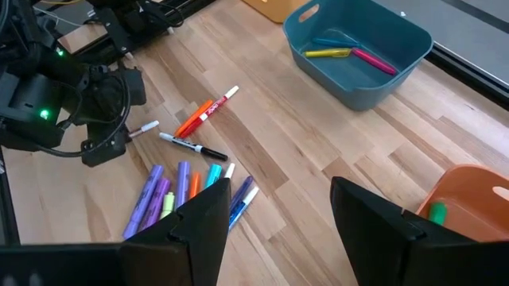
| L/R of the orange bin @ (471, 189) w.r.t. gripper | right |
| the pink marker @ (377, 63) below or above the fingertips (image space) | above |
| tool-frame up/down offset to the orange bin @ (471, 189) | down by 10.6 centimeters |
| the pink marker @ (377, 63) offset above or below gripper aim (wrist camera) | up by 3.1 centimeters |
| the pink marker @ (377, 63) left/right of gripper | right |
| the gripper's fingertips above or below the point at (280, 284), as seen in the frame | above |
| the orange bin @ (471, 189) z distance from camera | 31.1 centimeters |
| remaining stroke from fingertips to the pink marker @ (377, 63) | 36.9 centimeters |
